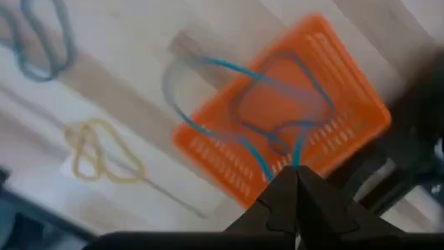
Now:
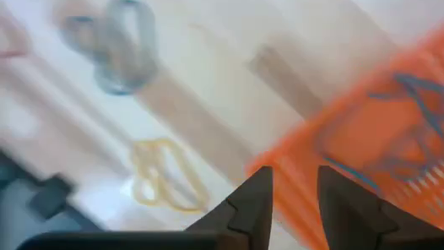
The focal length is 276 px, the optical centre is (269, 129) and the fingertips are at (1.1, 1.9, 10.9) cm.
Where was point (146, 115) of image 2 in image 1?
[74, 98]
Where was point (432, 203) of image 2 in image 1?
[327, 146]
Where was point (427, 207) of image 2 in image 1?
[324, 151]
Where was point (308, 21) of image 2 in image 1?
[211, 9]
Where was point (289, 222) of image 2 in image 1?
[217, 181]
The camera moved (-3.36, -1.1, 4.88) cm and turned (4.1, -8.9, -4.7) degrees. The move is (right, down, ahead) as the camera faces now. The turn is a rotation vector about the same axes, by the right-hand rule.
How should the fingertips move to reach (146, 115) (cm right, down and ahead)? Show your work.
Match in image 1: (74, 98)
Lens distortion: small, but the parallax is too slight for a reliable depth
Estimated depth ≈ 24.4 cm
Right of the camera = (x − centre x) × depth / focal length = (146 − 269) × 24.4 / 276 = -10.9 cm
Down from the camera = (y − centre y) × depth / focal length = (115 − 129) × 24.4 / 276 = -1.2 cm
From the fingertips = (right, down, depth) − fingertips = (-10.9, -1.2, 24.4) − (1.1, 1.9, 10.9) = (-12.0, -3.1, 13.5) cm
Between the fingers? no
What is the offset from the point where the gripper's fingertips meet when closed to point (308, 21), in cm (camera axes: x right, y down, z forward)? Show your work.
Match in image 1: (211, 9)
Lens distortion: small
Without the rotation = (211, 9) rotated by (-4.1, 8.9, 4.7) degrees = (264, 31)
Shift in x = 264 − 308 = -44 px
Pixels from centre = 264 − 269 = -5 px
Depth = (focal length × move right − pixels from centre × move ahead) / shift = (276 × (-3.36) − (-5) × 4.88) / (-44) = (-927.36 − (-24.4)) / (-44) = -902.96 / (-44) = 20.5 cm
Right of the camera = (x − centre x) × depth / focal length = (308 − 269) × 20.5 / 276 = 2.9 cm
Down from the camera = (y − centre y) × depth / focal length = (21 − 129) × 20.5 / 276 = -8.0 cm
From the fingertips = (right, down, depth) − fingertips = (2.9, -8.0, 20.5) − (1.1, 1.9, 10.9) = (1.8, -9.9, 9.6) cm
Between the fingers? no
